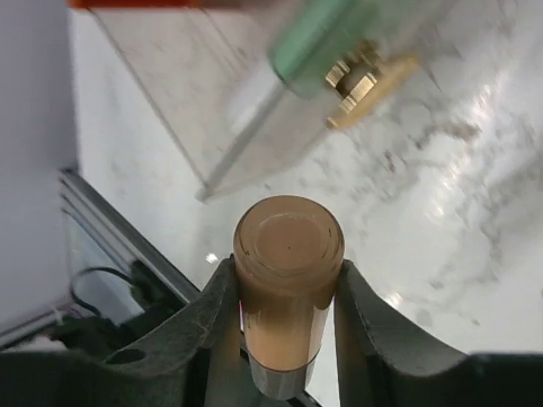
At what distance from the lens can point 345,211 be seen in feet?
1.07

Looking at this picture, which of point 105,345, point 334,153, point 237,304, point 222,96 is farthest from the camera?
point 105,345

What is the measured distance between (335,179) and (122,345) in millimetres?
313

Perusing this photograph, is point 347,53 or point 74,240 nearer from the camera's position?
point 347,53

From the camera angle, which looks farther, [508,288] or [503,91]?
[508,288]

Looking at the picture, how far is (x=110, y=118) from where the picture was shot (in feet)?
1.77

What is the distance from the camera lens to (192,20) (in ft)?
1.26

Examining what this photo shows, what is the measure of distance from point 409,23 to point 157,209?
36.8 cm

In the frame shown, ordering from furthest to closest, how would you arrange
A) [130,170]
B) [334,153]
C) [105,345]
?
[130,170]
[105,345]
[334,153]

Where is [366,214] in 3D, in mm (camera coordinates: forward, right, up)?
(315, 69, -8)

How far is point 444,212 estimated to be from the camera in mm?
271

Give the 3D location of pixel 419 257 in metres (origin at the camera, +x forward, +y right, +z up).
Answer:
(0.294, 0.101, -0.037)

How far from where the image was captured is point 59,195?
2.410 feet

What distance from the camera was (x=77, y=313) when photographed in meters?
0.84

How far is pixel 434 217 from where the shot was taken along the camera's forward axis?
0.28 metres

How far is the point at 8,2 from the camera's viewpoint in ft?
1.78

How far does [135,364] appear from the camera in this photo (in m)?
0.07

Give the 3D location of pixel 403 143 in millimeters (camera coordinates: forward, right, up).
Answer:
(277, 85, 38)

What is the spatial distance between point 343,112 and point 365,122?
5.67 inches

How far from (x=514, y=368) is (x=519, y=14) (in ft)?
0.76

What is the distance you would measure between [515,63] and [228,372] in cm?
20.9

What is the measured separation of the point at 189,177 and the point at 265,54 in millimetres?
172

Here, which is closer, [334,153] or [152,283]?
[334,153]
